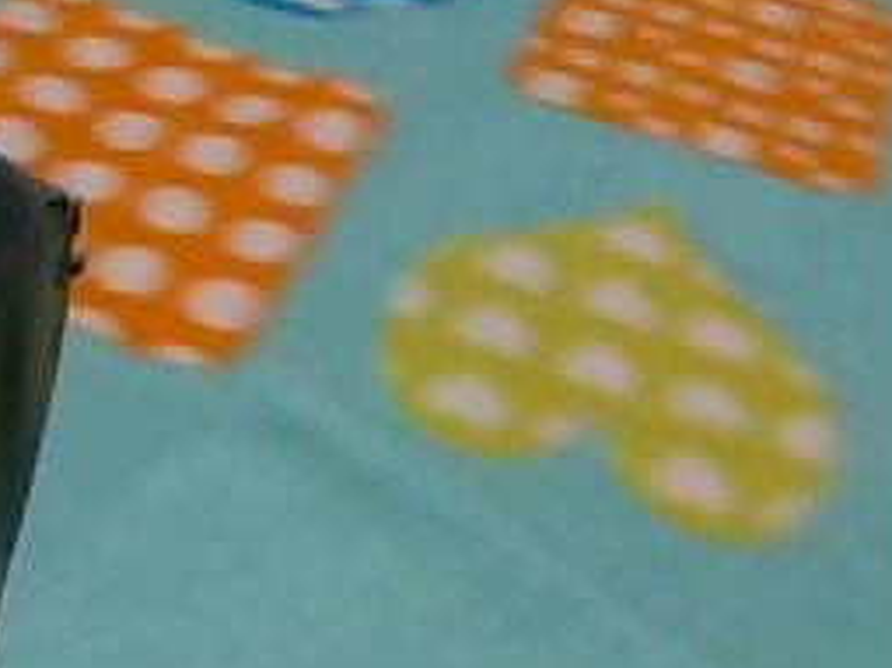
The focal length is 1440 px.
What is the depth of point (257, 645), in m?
0.313
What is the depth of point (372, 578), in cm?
33.2
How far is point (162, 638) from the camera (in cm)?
30.9
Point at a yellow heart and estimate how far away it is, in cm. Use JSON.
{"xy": [610, 368], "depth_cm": 40.1}
